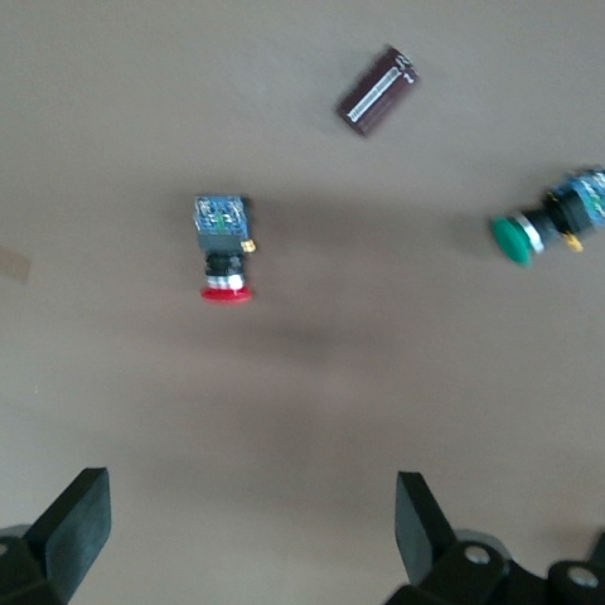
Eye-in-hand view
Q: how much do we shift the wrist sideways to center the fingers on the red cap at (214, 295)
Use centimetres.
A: 4.3 cm to the left
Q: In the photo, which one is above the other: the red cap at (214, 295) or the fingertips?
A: the red cap at (214, 295)
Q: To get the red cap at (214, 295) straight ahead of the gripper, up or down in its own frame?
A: up
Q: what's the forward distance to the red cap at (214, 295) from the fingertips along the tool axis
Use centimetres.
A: 20.8 cm
